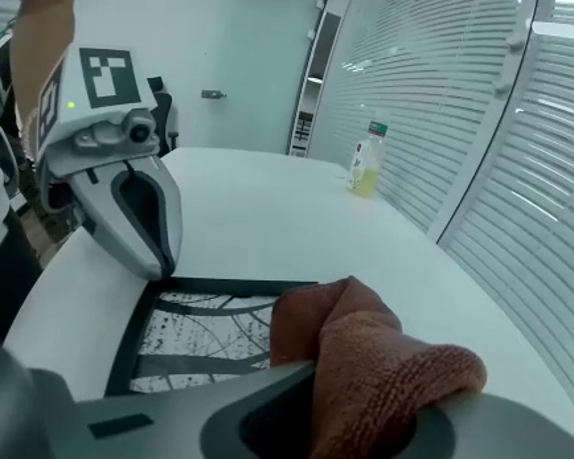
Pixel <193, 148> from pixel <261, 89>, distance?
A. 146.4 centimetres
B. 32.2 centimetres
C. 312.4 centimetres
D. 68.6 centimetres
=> A.
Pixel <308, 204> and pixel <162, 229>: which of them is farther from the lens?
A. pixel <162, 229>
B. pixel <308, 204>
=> B.
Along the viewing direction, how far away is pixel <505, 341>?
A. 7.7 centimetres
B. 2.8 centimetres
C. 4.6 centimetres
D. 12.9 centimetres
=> D.
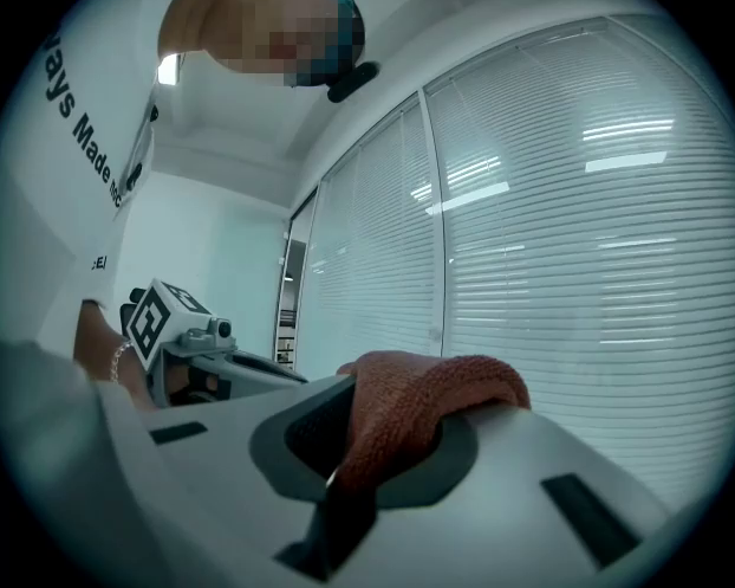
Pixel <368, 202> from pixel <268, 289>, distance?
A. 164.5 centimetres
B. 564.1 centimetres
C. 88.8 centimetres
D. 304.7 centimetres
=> A.
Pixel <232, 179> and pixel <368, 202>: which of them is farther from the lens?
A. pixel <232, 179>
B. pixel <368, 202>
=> A.
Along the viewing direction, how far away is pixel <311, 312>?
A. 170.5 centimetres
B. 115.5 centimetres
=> B.
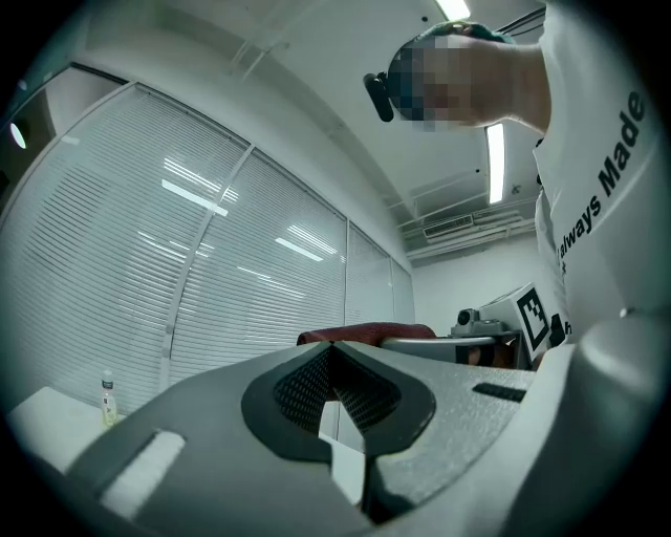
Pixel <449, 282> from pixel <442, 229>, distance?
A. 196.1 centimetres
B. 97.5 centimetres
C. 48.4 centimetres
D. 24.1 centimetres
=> B.
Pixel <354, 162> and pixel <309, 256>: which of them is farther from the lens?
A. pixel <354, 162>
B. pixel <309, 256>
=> A.
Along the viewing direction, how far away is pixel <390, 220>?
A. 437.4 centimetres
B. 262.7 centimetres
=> B.
